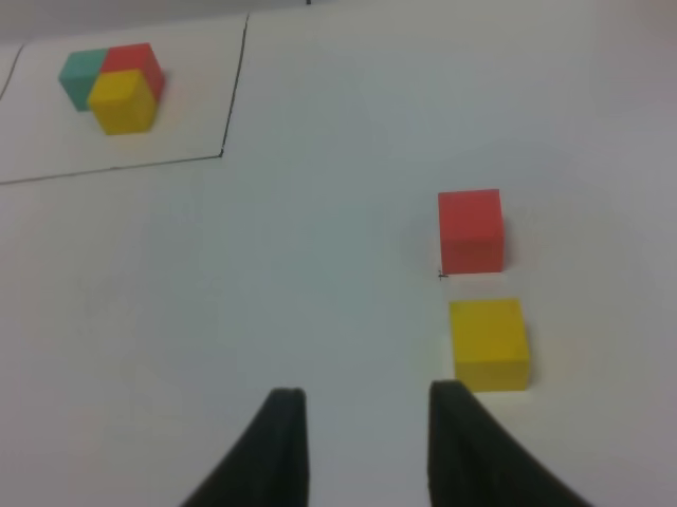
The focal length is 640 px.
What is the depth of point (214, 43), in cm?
66.5
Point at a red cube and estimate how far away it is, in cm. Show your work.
Location: (471, 229)
Endpoints: (470, 190), (474, 273)
Apparent size = sqrt((474 - 470)**2 + (273 - 190)**2) = 83 px
True size ~ 5.5 cm
Distance = focal length * true size / apparent size = 640 * 5.5 / 83 = 42.4 cm
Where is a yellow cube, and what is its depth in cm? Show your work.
Location: (489, 343)
Endpoints: (488, 300), (493, 391)
Apparent size = sqrt((493 - 488)**2 + (391 - 300)**2) = 91 px
True size ~ 5.2 cm
Distance = focal length * true size / apparent size = 640 * 5.2 / 91 = 36.6 cm
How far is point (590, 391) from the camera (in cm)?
37.0
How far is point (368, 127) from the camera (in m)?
0.546
